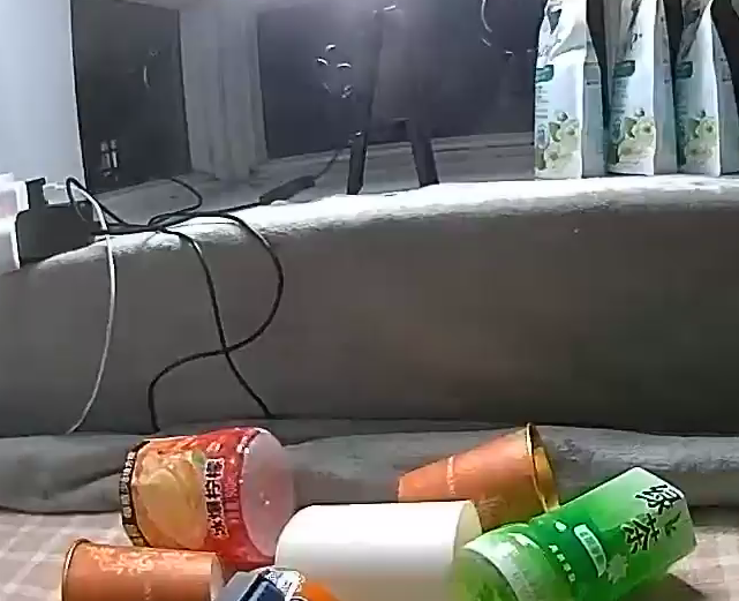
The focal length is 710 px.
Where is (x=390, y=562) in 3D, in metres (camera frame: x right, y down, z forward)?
(0.006, 0.120, 0.316)

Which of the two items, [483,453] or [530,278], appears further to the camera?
[530,278]

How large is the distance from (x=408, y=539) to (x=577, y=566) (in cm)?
7.9

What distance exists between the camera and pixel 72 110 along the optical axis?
86.4cm

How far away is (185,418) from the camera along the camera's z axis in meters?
0.553

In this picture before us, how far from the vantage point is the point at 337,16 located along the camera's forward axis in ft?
4.061

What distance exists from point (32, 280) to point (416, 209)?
0.341 m

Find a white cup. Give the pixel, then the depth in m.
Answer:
(381,590), 0.315 m

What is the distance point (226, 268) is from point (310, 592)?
0.852 ft

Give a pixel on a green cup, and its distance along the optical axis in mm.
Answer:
[571, 566], 294 mm

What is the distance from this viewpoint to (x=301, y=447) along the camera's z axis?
19.01 inches

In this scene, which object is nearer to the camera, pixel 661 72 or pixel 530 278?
pixel 530 278

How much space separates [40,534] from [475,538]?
0.383m

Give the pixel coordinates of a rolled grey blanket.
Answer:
[669, 457]

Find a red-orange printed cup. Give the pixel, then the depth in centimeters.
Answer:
[208,497], 40.3 centimeters

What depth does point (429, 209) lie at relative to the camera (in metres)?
0.461

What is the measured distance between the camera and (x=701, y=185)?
16.47 inches

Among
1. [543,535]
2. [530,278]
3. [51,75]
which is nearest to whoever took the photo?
[543,535]

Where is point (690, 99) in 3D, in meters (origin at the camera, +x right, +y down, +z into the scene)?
(0.266, -0.181, 0.554)

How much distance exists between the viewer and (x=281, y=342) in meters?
0.507

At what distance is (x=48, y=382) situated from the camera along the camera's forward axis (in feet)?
1.929

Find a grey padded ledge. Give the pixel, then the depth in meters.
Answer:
(496, 307), 0.457 meters
